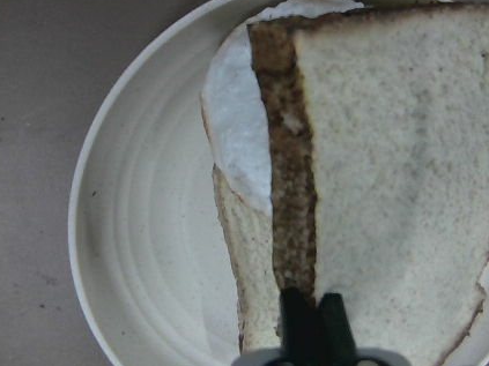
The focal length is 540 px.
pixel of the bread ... (x=395, y=167)
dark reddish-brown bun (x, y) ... not visible
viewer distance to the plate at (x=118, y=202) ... 21.2 centimeters
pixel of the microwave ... no microwave visible
